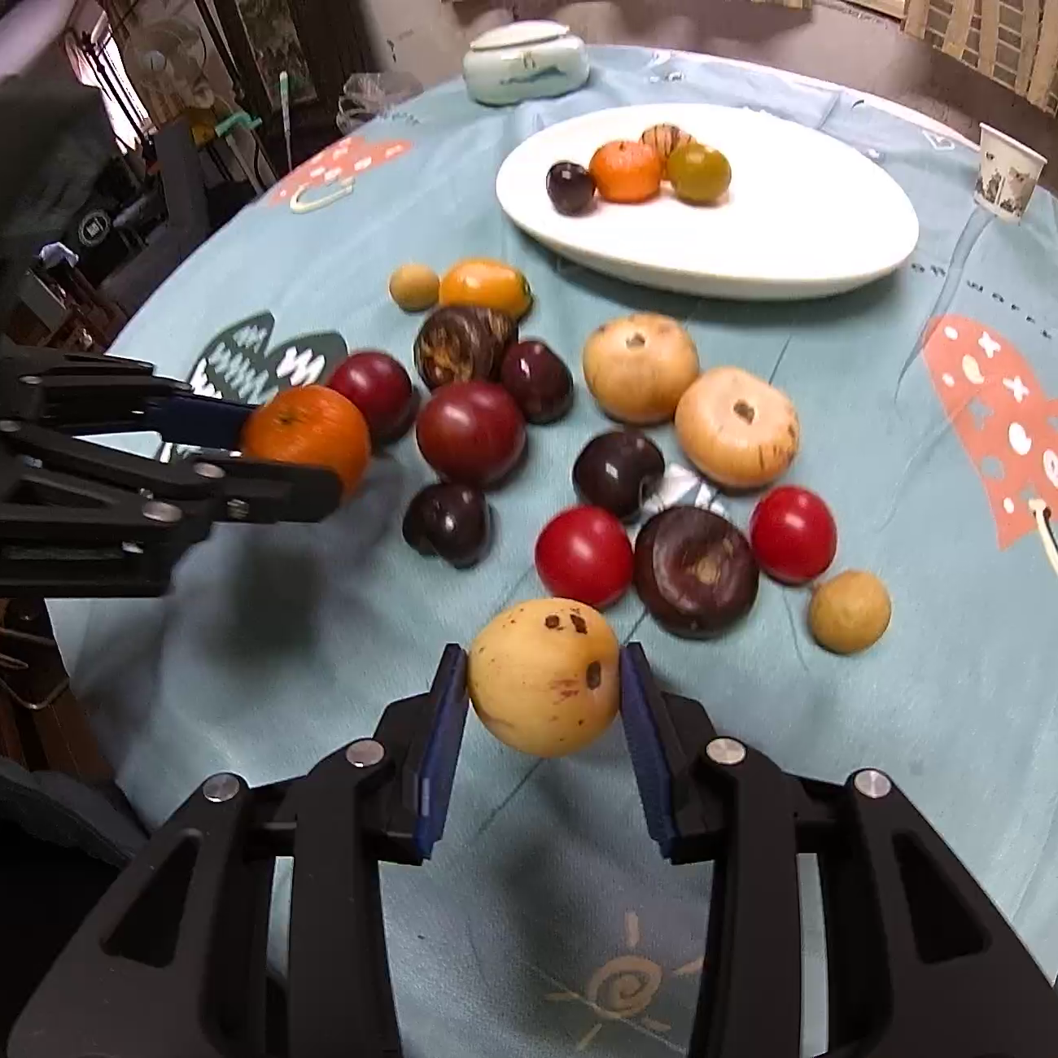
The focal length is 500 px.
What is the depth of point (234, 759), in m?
0.156
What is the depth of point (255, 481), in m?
0.122
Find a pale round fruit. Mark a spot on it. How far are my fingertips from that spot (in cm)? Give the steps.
Where the fingertips would meet: at (551, 669), depth ≈ 12.9 cm
Pale round fruit: at (542, 666), depth ≈ 10.4 cm
Forward = object depth − fingertip depth = 10.4 − 12.9 = -2.5 cm
Right of the fingertips ≈ -0.2 cm
Down from the fingertips ≈ -0.8 cm
Straight-line distance = √(forward² + right² + down²) = √((-2.5)² + (-0.2)² + (-0.8)²) = 2.6 cm
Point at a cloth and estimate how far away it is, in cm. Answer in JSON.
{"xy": [298, 662], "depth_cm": 17.1}
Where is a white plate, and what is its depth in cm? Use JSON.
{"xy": [813, 218], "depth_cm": 23.2}
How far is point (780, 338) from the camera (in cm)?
20.0
